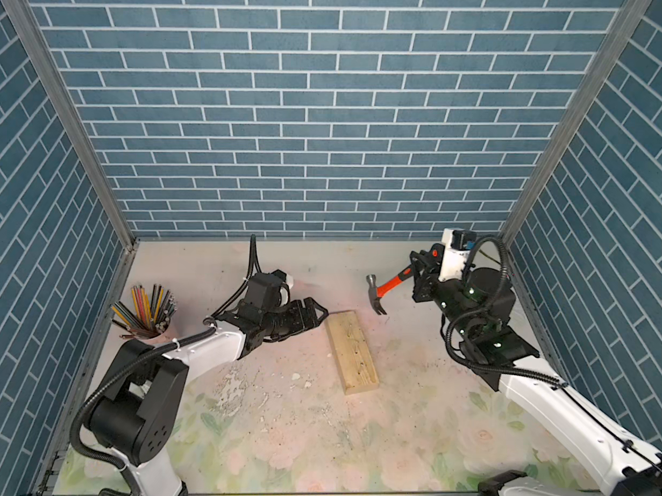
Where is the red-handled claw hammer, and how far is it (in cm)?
(376, 292), 91.8 cm
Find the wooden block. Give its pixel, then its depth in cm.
(351, 353), 94.4 cm
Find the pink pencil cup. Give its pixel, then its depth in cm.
(142, 332), 86.5 cm
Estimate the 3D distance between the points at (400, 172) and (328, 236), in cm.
33.1
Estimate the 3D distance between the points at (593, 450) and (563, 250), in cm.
69.4
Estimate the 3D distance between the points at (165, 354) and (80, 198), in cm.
71.2
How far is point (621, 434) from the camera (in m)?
0.46
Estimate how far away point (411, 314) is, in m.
1.07
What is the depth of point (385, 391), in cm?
93.0
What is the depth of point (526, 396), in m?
0.53
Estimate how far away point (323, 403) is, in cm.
90.4
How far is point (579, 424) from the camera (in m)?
0.47
